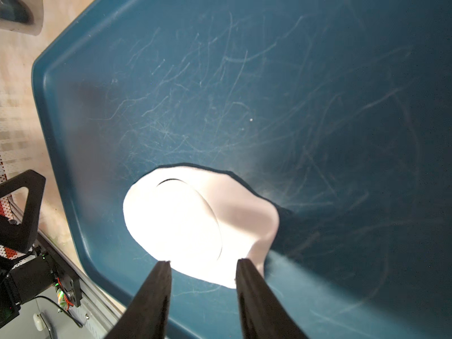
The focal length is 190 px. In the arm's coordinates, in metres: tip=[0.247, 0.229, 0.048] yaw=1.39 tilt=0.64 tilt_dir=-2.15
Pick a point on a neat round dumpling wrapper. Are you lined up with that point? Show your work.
Neat round dumpling wrapper: at (186, 222)
Where the gripper would land if lowered straight down: (230, 242)
Gap right in the image ≈ -0.035 m
Gap up in the image ≈ 0.002 m
Image right, in the arm's axes = (cos(yaw), sin(yaw)) = (cos(1.39), sin(1.39)) = (0.180, 0.984)
Image up, in the arm's axes = (-sin(yaw), cos(yaw)) = (-0.984, 0.180)
Move = gap right · image right + gap up · image up = -0.035 · (0.180, 0.984) + 0.002 · (-0.984, 0.180) = (-0.008, -0.034) m
New position = tip + move = (0.247, 0.229) + (-0.008, -0.034) = (0.239, 0.195) m
Distance to move = √((-0.008)² + (-0.034)²) = 0.035 m
Lined up (within 0.02 m)? 0.035 ≥ 0.02, so no
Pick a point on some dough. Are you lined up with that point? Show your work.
Dough: at (265, 222)
Where the gripper would land if lowered straight down: (230, 242)
Gap right in the image ≈ 0.021 m
Gap up in the image ≈ 0.018 m
Image right, in the arm's axes = (cos(yaw), sin(yaw)) = (cos(1.39), sin(1.39)) = (0.180, 0.984)
Image up, in the arm's axes = (-sin(yaw), cos(yaw)) = (-0.984, 0.180)
Move = gap right · image right + gap up · image up = 0.021 · (0.180, 0.984) + 0.018 · (-0.984, 0.180) = (-0.014, 0.024) m
New position = tip + move = (0.247, 0.229) + (-0.014, 0.024) = (0.233, 0.253) m
Distance to move = √((-0.014)² + 0.024²) = 0.028 m
Lined up (within 0.02 m)? 0.028 ≥ 0.02, so no
